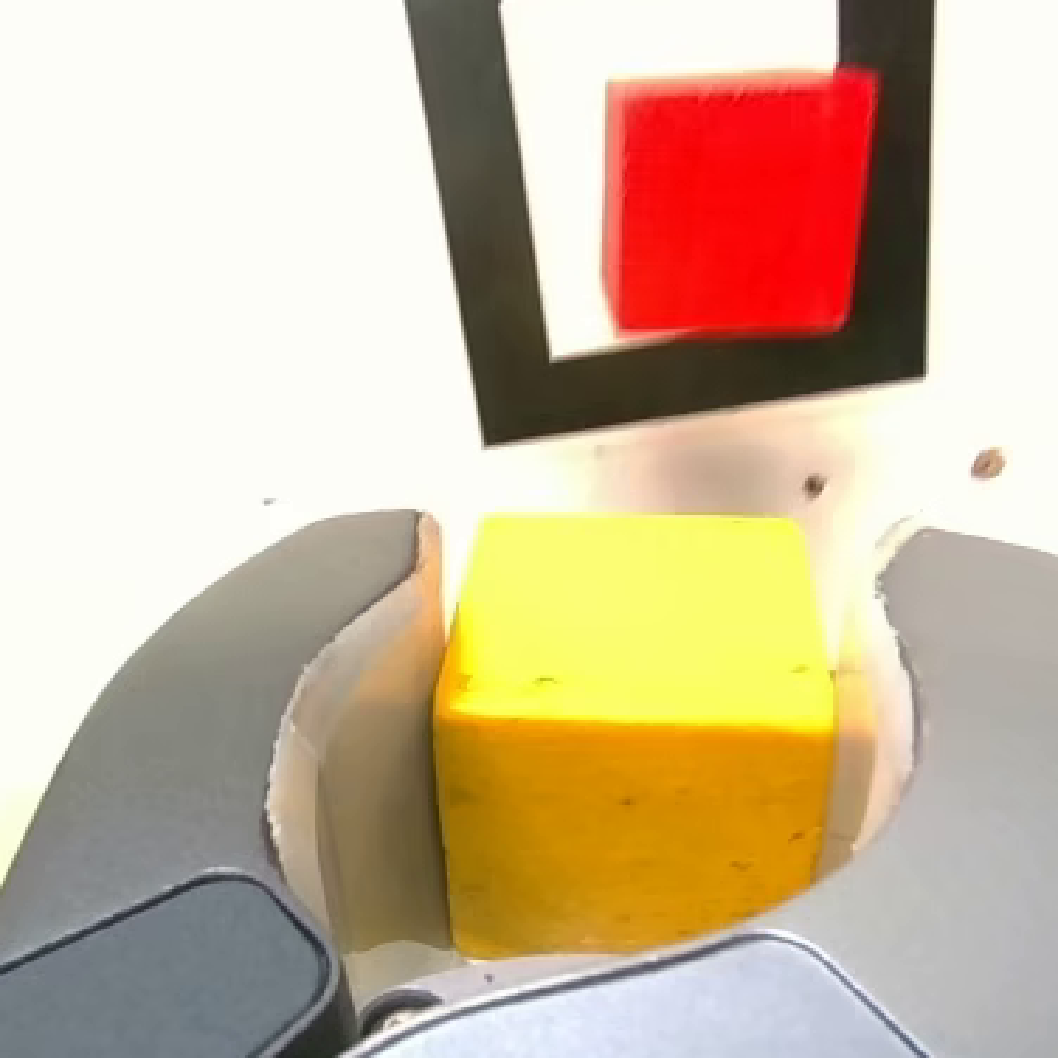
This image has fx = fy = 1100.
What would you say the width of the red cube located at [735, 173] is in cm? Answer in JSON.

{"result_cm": 4.2}

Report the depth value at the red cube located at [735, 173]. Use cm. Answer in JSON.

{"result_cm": 18.2}

